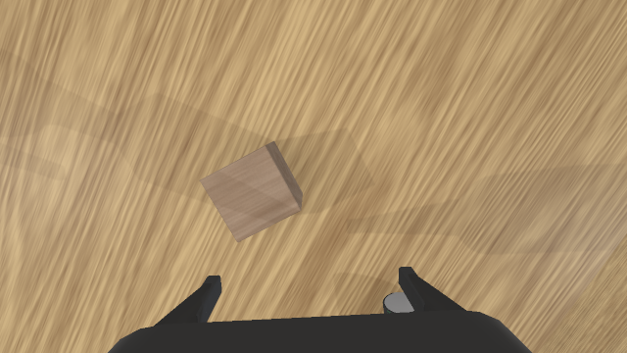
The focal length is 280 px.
In the left-right direction, the point at (352, 193) is displaced from the claw by 3.1 cm right.
To center the block on the tool axis, the gripper moves 3.1 cm left and 4.1 cm up.
Lining my fingers up with the point at (175, 141) takes a sideways move of 9.1 cm left.
